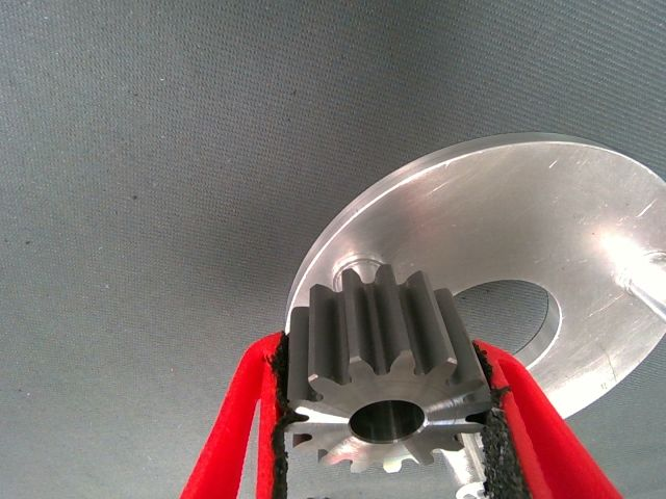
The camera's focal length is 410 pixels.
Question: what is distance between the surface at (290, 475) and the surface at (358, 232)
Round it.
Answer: 13 centimeters

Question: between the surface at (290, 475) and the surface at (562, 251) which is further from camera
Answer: That would be the surface at (290, 475).

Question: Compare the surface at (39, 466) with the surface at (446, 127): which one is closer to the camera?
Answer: The surface at (446, 127), I think.

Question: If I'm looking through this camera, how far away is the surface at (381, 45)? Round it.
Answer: 9 centimeters, roughly.

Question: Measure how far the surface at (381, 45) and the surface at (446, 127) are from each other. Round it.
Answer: 3 centimeters

